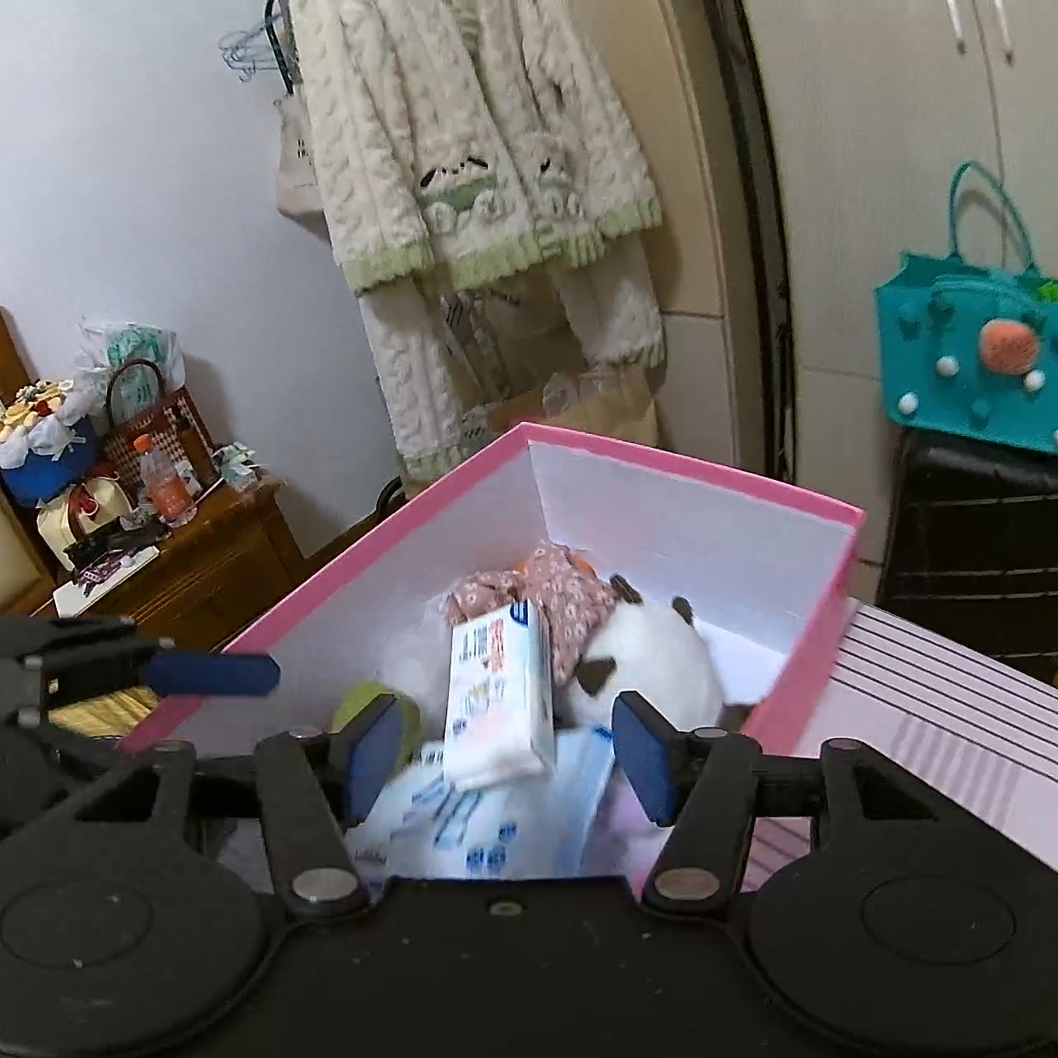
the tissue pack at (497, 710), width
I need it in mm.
44 mm, roughly.

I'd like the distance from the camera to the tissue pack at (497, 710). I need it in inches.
Its depth is about 9 in.

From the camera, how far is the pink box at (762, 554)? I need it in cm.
It's about 29 cm away.

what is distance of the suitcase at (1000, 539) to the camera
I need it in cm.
Its depth is about 61 cm.

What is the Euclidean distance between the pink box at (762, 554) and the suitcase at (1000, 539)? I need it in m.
0.62 m or so.

